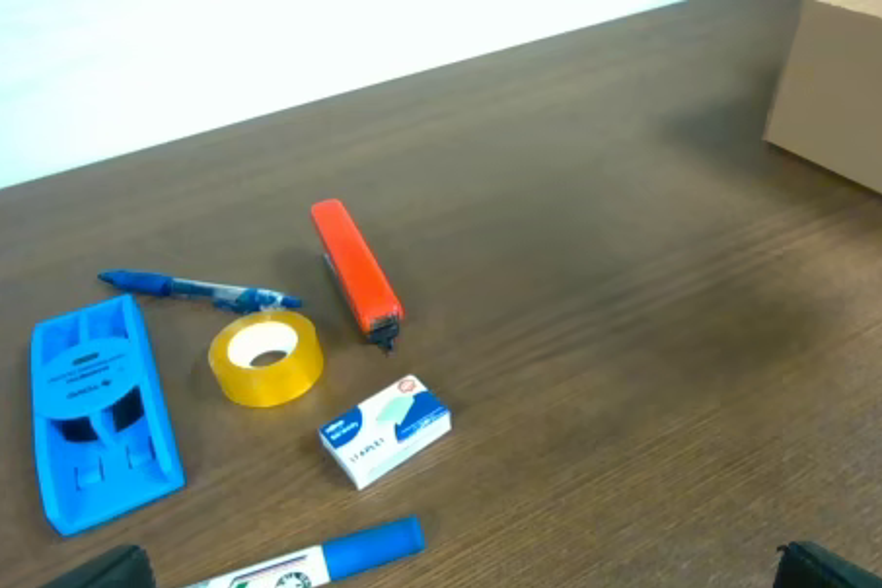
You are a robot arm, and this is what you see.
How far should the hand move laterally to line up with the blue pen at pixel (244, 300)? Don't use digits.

Left by one hundred thirty-three millimetres.

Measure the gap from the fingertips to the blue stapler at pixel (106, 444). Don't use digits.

Two hundred fifty-six millimetres.

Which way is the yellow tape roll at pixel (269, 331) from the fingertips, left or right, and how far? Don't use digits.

Left by one hundred seven millimetres.

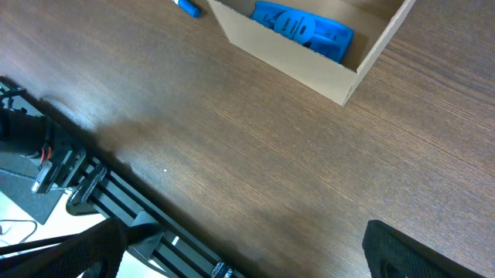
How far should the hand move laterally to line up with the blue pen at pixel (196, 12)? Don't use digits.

Left by seventy-nine millimetres.

